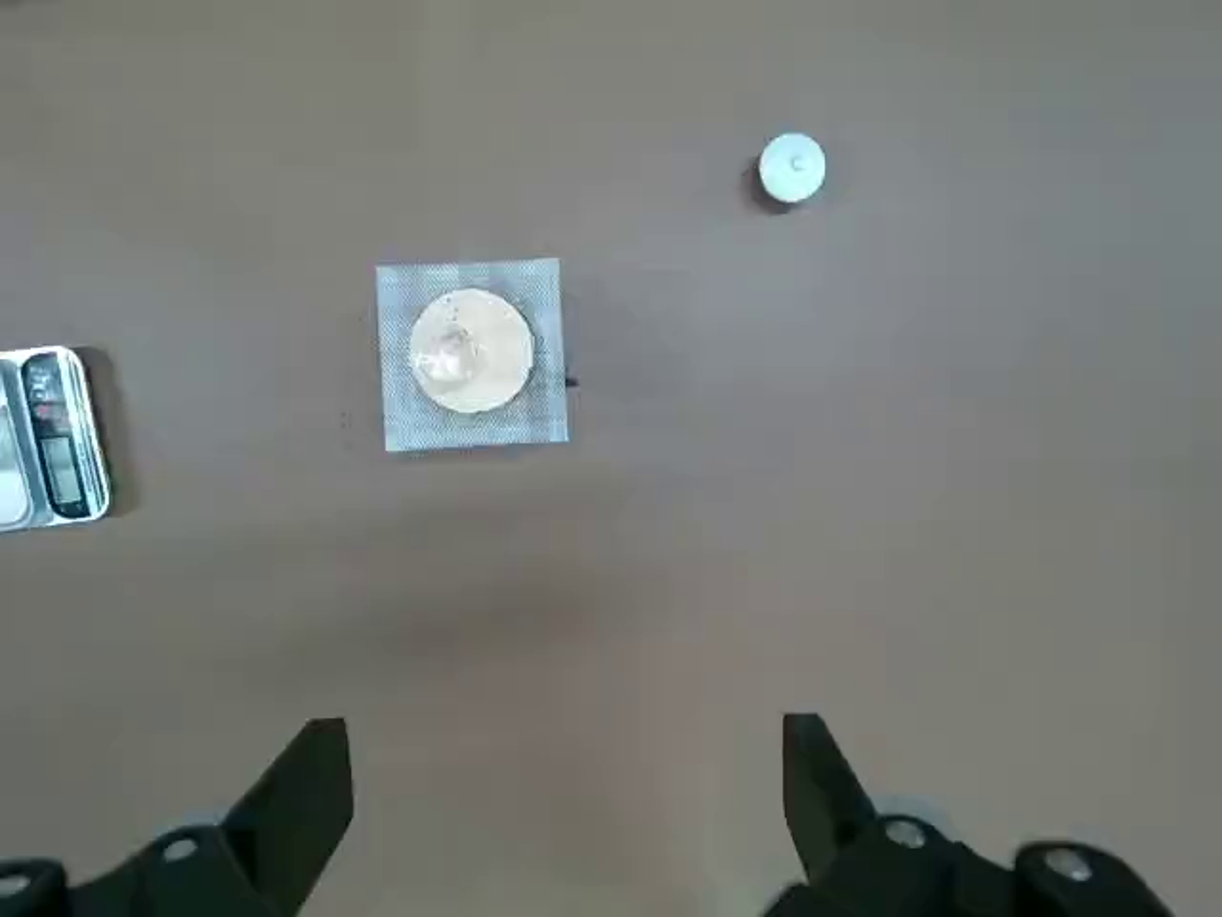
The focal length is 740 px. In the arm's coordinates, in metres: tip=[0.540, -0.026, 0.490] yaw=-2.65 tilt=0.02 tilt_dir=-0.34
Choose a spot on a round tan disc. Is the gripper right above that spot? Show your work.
Round tan disc: pixel (468, 356)
Spot straight below the gripper: (614, 469)
Gap right in the image ≈ -0.094 m
Gap up in the image ≈ 0.093 m
Image right, in the arm's axes = (cos(yaw), sin(yaw)) = (cos(-2.65), sin(-2.65)) = (-0.882, -0.472)
Image up, in the arm's axes = (-sin(yaw), cos(yaw)) = (0.472, -0.882)
Move = gap right * image right + gap up * image up = -0.094 * (-0.882, -0.472) + 0.093 * (0.472, -0.882) = (0.127, -0.038) m
Target = tip + move = (0.540, -0.026) + (0.127, -0.038) = (0.667, -0.064) m
Length of the move = sqrt(0.127^2 + (-0.038)^2) = 0.133 m
Lined up (within 0.02 m)? 0.133 >= 0.02, so no
